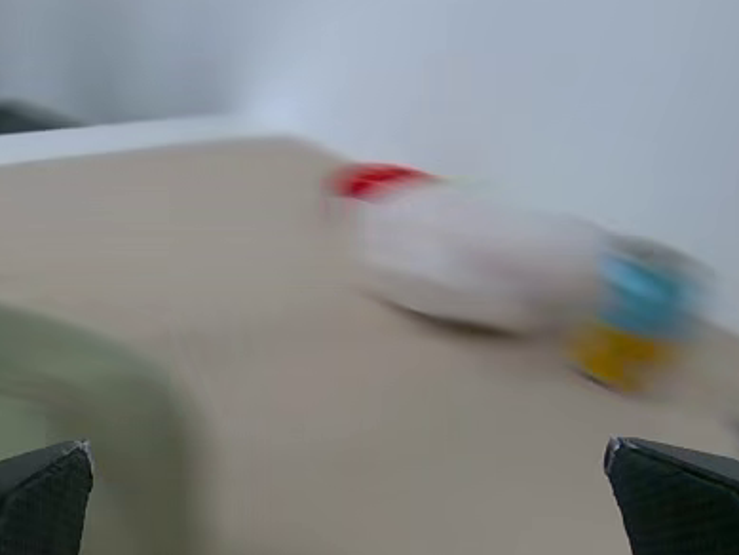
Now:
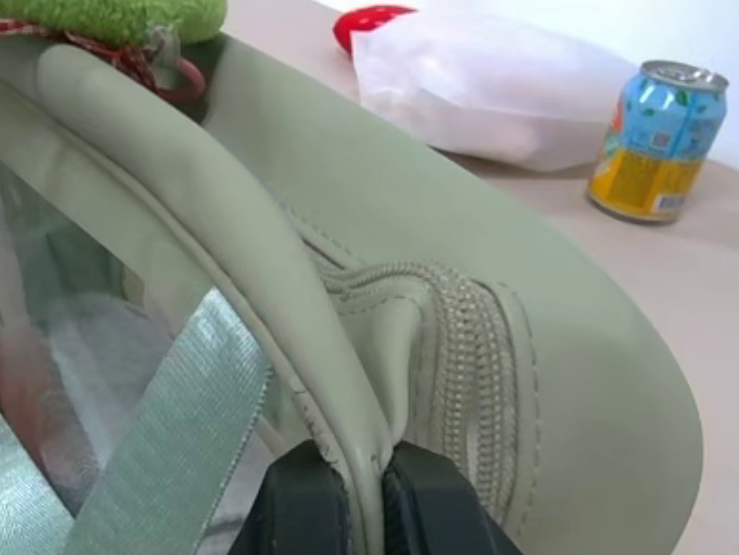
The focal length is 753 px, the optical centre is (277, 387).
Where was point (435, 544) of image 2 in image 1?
on the gripper
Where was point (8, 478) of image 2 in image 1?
out of view
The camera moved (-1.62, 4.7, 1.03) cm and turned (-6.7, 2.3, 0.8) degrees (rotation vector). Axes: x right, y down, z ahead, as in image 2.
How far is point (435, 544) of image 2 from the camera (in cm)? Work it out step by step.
In image 1: it moves with the camera, so can't triangulate
Depth by eye ~ 7.1 cm
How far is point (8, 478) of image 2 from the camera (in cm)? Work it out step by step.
In image 1: out of view, so can't triangulate
Depth by eye ~ 18.7 cm
